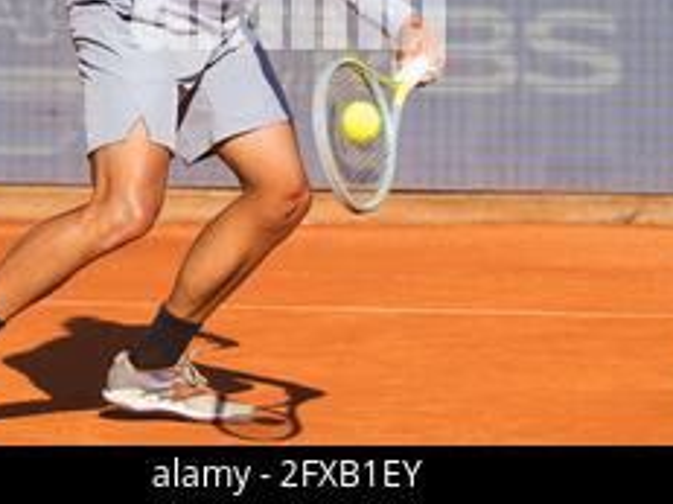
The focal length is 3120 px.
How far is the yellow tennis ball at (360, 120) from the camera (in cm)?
789.5
